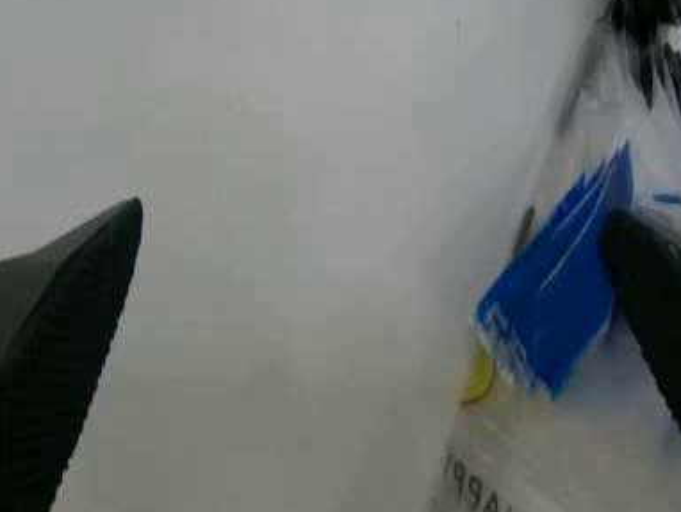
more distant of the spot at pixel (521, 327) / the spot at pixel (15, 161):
spot at pixel (521, 327)
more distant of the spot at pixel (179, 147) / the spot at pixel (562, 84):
spot at pixel (562, 84)
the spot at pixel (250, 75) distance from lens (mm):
346
